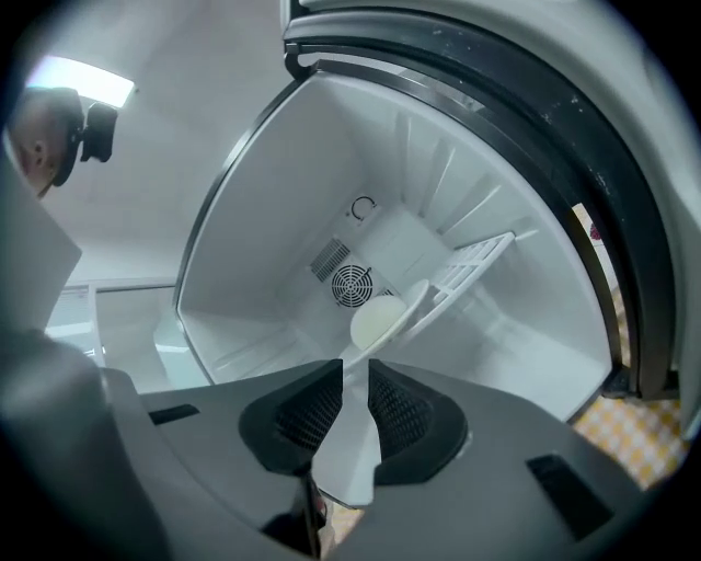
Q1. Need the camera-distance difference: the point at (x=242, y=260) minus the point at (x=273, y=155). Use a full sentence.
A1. The point at (x=242, y=260) is more remote from the camera than the point at (x=273, y=155) by 0.085 m.

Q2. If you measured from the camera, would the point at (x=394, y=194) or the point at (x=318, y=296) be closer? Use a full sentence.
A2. In the depth comparison of the point at (x=394, y=194) and the point at (x=318, y=296), the closer one is the point at (x=394, y=194).

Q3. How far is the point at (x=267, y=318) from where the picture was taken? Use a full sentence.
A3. The point at (x=267, y=318) has a depth from the camera of 0.330 m.

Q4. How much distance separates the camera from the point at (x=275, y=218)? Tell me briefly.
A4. The point at (x=275, y=218) sits 0.224 m from the camera.

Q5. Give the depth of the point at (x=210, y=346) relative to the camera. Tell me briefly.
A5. The depth of the point at (x=210, y=346) is 0.200 m.

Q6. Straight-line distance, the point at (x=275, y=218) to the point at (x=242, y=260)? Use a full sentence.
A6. Measured in 3D, the distance from the point at (x=275, y=218) to the point at (x=242, y=260) is 0.084 m.

